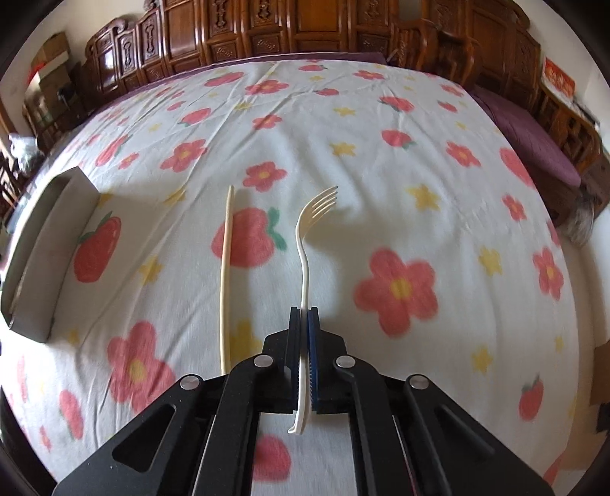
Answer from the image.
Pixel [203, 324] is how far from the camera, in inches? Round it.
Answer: 5 inches.
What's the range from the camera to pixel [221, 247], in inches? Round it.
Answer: 6 inches.
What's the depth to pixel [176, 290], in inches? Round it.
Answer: 6 inches.
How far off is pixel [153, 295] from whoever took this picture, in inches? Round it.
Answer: 6 inches.
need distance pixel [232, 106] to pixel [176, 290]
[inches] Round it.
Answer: 10 inches.
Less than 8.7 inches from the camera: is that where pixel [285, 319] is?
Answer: Yes.
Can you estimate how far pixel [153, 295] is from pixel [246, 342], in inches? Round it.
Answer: 3 inches.
